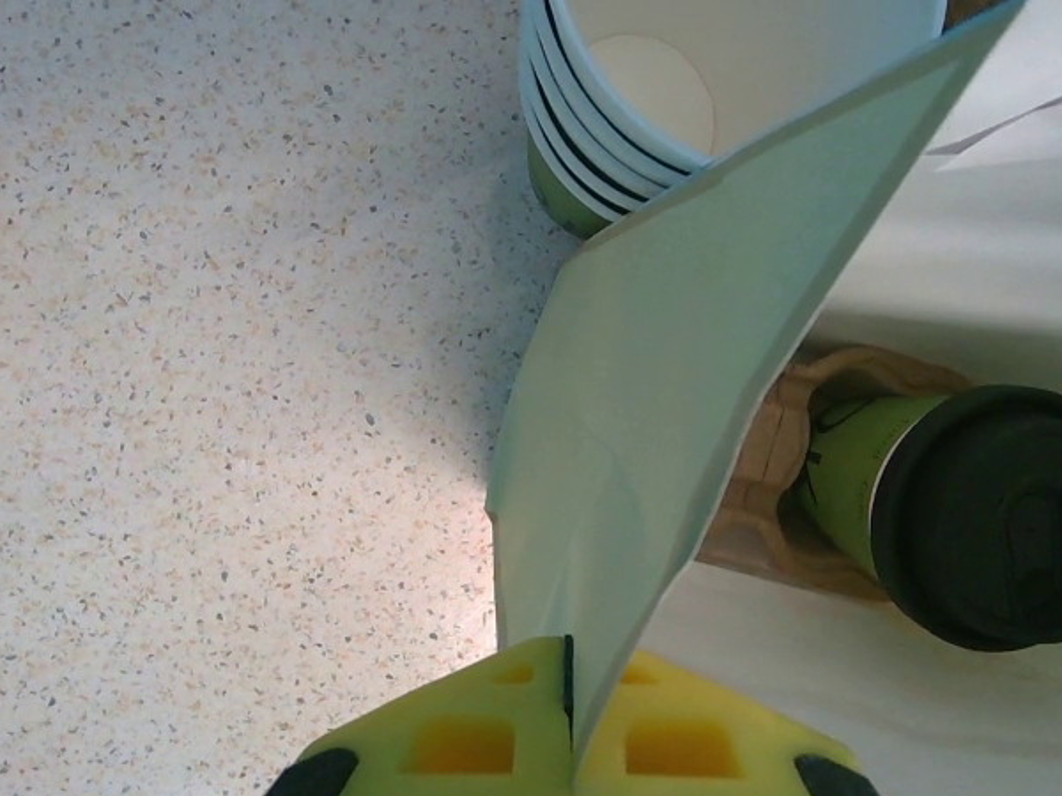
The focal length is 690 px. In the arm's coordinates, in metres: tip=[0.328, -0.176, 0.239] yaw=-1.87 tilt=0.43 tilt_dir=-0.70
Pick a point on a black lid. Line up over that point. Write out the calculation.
Black lid: pixel (1002, 496)
Spot straight below the gripper: (488, 460)
Error right in the picture ≈ 0.152 m
Error up in the picture ≈ 0.004 m
Picture right, in the arm's axes = (cos(yaw), sin(yaw)) = (cos(-1.87), sin(-1.87)) = (-0.295, -0.956)
Picture up, in the arm's axes = (-sin(yaw), cos(yaw)) = (0.956, -0.295)
Move = error right × picture right + error up × picture up = 0.152 × (-0.295, -0.956) + 0.004 × (0.956, -0.295) = (-0.041, -0.146) m
Goal = tip + move = (0.328, -0.176) + (-0.041, -0.146) = (0.287, -0.322) m
Distance to move = √((-0.041)² + (-0.146)²) = 0.152 m
Lined up already (within 0.02 m)? 0.152 ≥ 0.02, so no
